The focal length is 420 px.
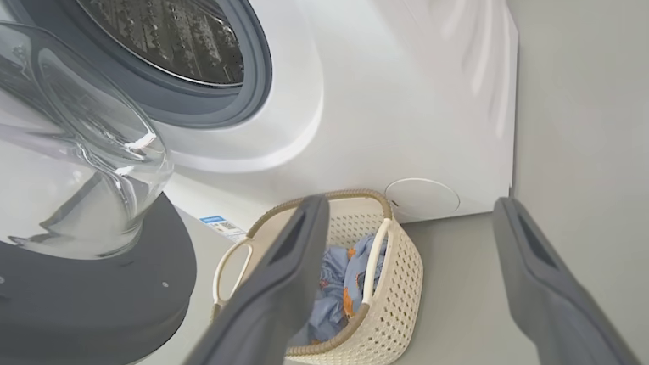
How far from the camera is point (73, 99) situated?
0.47m

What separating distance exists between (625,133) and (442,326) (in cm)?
38.6

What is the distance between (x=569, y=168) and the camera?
569 millimetres

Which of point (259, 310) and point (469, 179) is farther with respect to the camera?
point (469, 179)

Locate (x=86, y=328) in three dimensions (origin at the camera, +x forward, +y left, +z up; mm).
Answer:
(352, 180, -112)

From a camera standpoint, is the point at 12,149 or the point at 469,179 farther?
the point at 469,179

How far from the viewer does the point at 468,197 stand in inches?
22.36

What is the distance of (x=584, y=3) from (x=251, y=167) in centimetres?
71.6

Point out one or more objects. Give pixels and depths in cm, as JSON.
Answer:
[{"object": "basket", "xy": [389, 312], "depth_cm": 52.1}]

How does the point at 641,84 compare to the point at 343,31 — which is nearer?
the point at 343,31

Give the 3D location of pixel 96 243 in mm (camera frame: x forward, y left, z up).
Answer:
(423, 208, -56)

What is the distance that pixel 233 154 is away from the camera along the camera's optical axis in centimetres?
68.5

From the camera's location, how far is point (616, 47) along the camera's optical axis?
0.64 metres

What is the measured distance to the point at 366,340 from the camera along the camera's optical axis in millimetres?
503

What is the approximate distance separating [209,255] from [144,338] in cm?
68.7

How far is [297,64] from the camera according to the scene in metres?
0.49

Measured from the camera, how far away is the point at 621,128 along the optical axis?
1.795 feet

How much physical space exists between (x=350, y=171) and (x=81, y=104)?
0.32 meters
